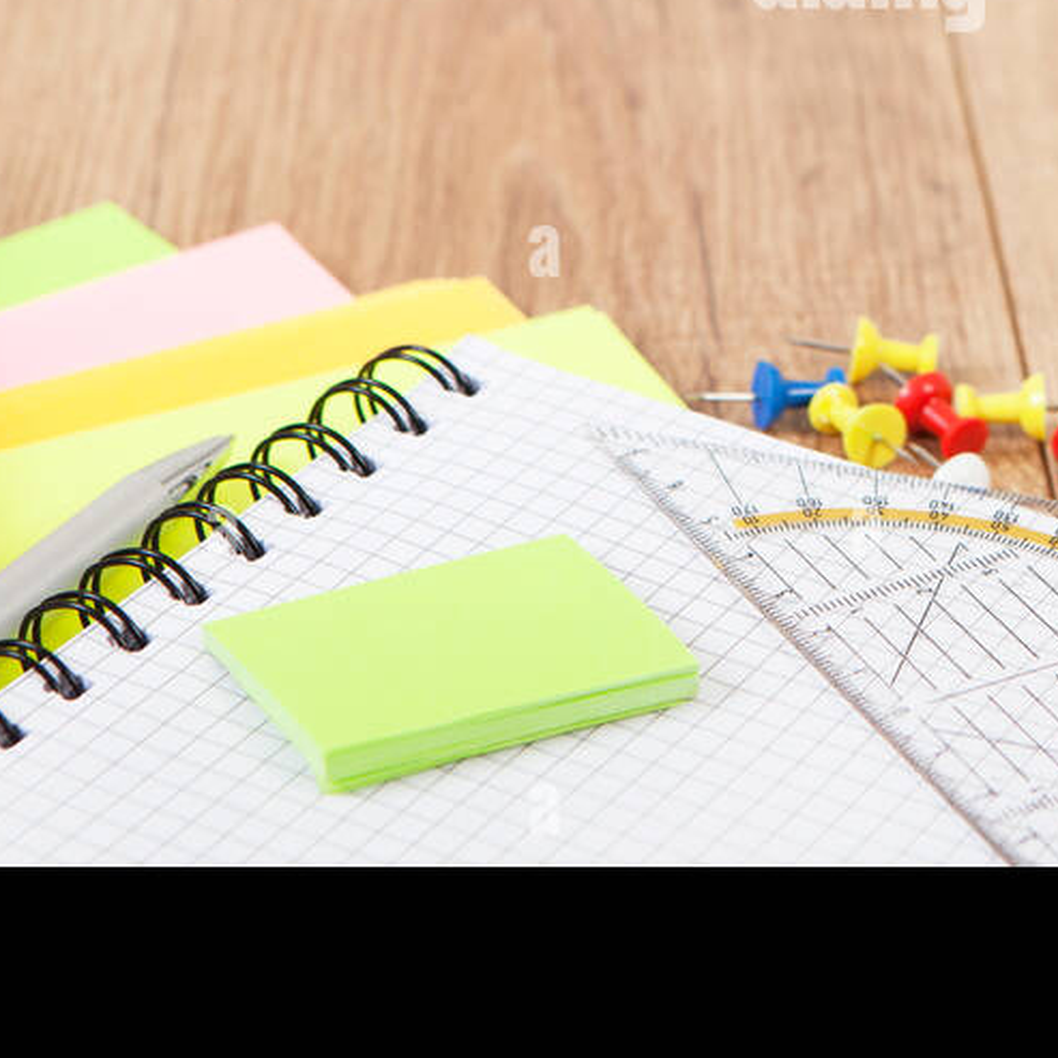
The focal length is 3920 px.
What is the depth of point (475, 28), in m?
0.56
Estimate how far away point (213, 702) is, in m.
0.38
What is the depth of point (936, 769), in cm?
38.0
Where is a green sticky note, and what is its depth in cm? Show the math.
Location: (453, 659)
Edges: (243, 683), (683, 644)
Size in pixels = sqrt((683 - 243)^2 + (683 - 644)^2) = 442 px
Physical size: about 4.3 cm
Distance = focal length * physical size / size in pixels = 3920 * 4.3 / 442 = 38.1 cm
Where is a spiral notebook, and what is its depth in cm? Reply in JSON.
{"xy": [258, 803], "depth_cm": 37.3}
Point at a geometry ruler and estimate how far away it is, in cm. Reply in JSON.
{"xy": [1048, 649], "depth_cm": 39.6}
